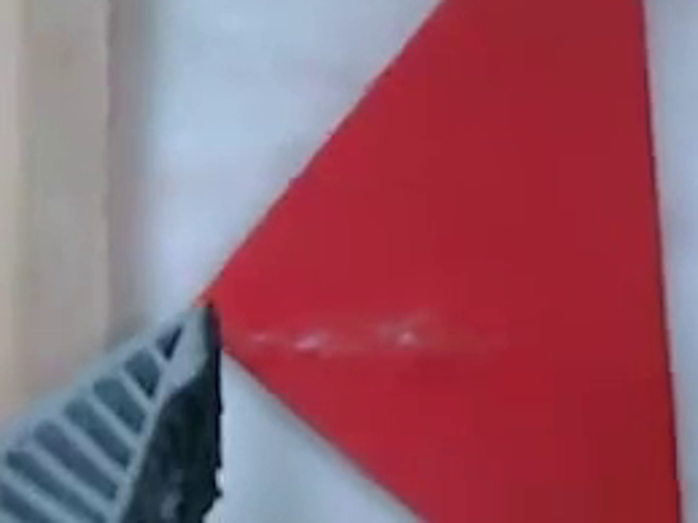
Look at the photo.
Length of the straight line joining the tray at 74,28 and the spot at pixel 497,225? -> About 0.049 m.
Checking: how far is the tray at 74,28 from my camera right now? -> About 0.127 m.
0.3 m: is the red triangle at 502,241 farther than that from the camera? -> No.
